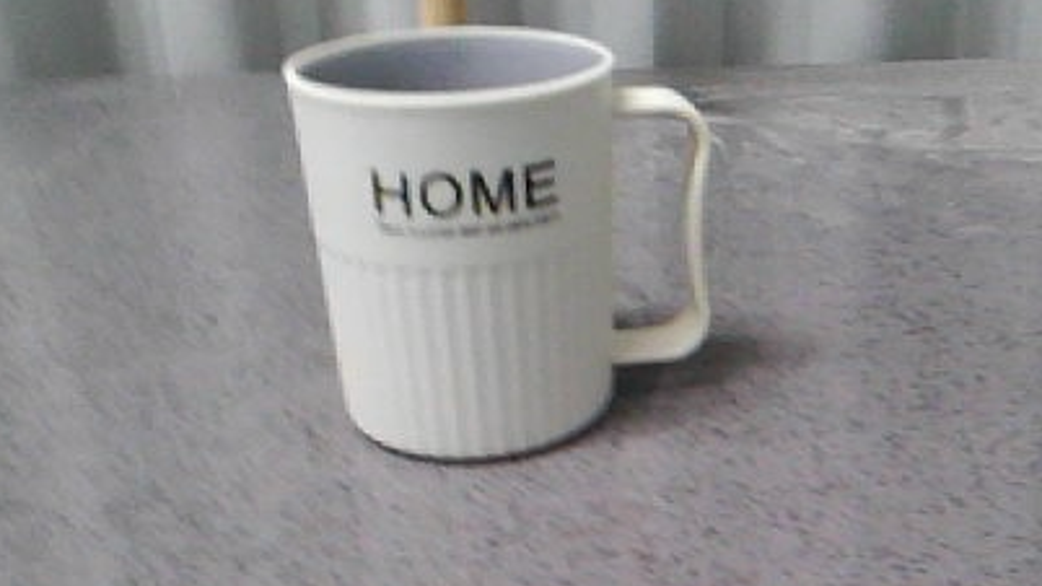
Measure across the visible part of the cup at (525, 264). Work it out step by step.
Actual size: about 11.4 cm
Edge pixels: (481, 26), (558, 439)
Size in pixels = sqrt((558 - 481)^2 + (439 - 26)^2) = 420 px
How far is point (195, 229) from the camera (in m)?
0.494
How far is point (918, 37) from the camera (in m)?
0.739
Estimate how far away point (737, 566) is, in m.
0.282
